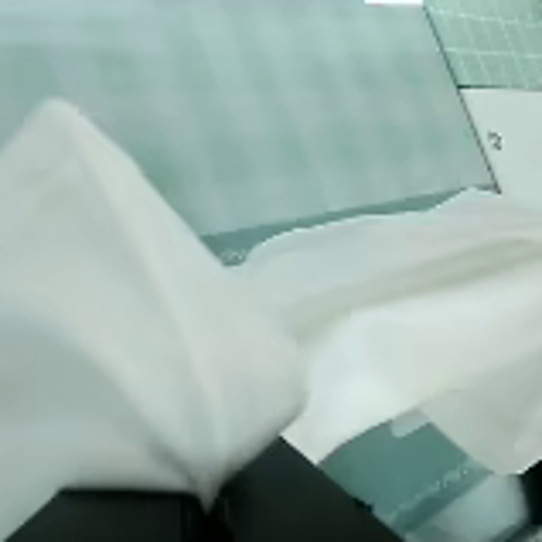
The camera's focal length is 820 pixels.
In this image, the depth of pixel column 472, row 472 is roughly 29.1 inches.
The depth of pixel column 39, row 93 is 22.3 inches.
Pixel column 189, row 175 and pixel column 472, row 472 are 14.4 inches apart.
